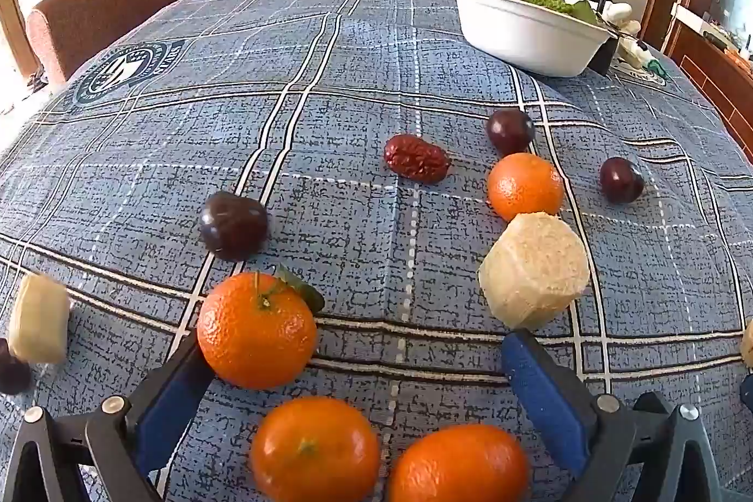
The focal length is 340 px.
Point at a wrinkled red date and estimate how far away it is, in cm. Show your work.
Position in the image: (416, 158)
Edges: (384, 147), (447, 170)
Size in pixels = √((447 - 384)² + (170 - 147)²) = 67 px
True size ≈ 3.1 cm
Distance from the camera = focal length · true size / size in pixels = 340 · 3.1 / 67 = 15.7 cm
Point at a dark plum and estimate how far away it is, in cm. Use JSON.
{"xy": [233, 225], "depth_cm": 12.4}
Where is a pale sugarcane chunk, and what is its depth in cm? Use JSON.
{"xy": [534, 271], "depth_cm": 9.6}
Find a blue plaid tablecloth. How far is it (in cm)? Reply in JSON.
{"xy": [363, 74], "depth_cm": 21.9}
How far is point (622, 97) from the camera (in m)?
0.204
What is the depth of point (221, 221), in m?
0.124
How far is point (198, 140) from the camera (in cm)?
17.9
